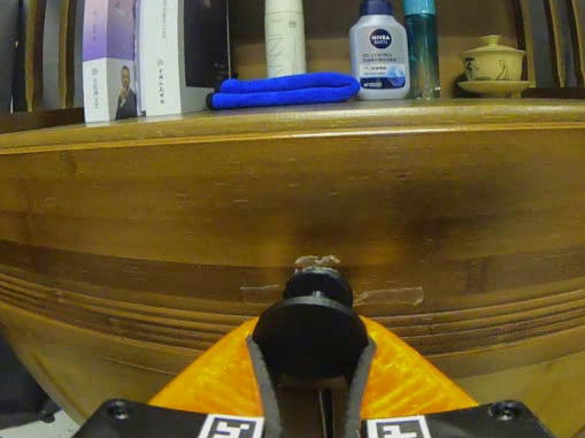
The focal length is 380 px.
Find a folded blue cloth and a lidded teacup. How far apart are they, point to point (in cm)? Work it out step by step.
Folded blue cloth: at (283, 90), depth ≈ 33.1 cm
Lidded teacup: at (493, 63), depth ≈ 37.9 cm
Difference across the image ≈ 23.4 cm
Depth difference = 37.9 − 33.1 = 4.8 cm
Straight-line distance = √(difference across the image² + depth difference²) = √(23.4² + 4.8²) = 23.9 cm
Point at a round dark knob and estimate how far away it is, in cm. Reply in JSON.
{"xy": [309, 325], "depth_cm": 11.3}
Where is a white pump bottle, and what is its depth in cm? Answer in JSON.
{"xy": [283, 22], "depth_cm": 36.7}
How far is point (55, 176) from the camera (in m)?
0.158
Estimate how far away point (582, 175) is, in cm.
13.9
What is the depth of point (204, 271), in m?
0.159
